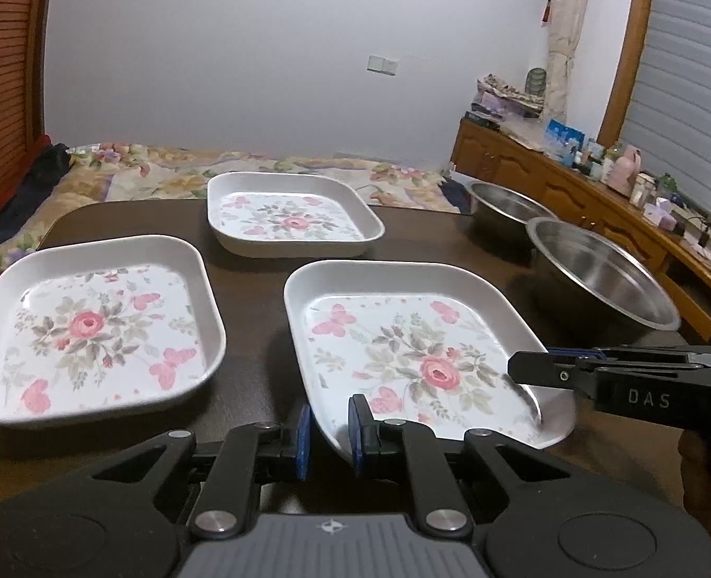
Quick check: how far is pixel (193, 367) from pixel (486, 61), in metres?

2.614 m.

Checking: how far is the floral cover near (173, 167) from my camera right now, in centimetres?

116.2 cm.

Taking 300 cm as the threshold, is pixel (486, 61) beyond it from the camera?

No.

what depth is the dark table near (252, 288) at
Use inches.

10.5 in.

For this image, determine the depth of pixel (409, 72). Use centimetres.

205.1 cm.

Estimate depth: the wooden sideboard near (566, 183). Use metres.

1.543 m.

